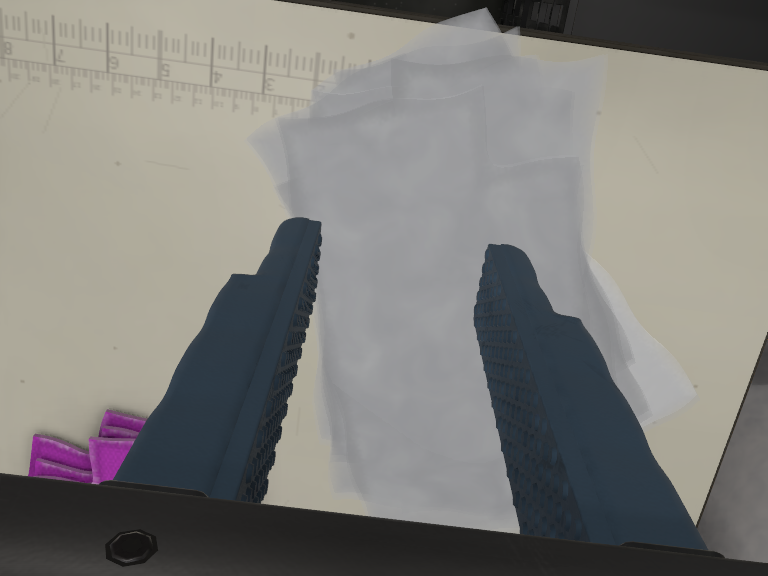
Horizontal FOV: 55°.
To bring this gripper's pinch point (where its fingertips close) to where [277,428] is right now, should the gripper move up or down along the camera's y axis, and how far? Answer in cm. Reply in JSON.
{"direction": "down", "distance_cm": 3.2}

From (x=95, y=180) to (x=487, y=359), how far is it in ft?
0.899

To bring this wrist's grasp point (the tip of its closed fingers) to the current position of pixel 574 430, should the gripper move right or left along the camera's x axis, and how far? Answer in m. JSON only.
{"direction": "right", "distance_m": 0.027}

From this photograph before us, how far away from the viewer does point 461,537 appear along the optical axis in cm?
7.7

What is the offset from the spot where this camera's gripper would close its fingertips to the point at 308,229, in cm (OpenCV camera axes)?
(-2.4, -1.1, -1.4)

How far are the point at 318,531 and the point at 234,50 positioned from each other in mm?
320

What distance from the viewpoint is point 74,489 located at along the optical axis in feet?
0.249

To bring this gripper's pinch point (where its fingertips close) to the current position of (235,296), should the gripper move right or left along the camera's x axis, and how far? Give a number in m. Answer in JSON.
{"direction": "left", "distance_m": 0.034}

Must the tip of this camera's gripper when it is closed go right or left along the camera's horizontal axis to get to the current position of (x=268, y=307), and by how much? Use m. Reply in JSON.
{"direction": "left", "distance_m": 0.027}

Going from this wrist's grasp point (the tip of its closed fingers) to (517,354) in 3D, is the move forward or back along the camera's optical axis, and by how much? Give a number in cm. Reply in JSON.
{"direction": "back", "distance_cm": 6.0}

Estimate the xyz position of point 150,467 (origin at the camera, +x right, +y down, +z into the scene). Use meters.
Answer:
(-0.031, 0.024, 0.097)

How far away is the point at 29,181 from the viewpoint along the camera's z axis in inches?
15.02

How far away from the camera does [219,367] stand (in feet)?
0.401

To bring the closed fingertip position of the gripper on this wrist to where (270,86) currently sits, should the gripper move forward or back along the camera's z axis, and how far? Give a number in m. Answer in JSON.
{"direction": "forward", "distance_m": 0.153}

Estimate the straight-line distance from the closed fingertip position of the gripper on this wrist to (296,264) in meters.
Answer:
0.045

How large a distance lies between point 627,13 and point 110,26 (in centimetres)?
66.2

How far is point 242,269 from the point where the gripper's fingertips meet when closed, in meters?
0.207

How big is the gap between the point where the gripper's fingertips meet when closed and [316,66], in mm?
185

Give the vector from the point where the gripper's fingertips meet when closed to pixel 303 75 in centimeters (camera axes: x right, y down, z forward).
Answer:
(-4.4, -9.9, 15.1)

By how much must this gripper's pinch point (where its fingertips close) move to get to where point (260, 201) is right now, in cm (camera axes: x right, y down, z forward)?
(-6.9, -4.0, 17.6)
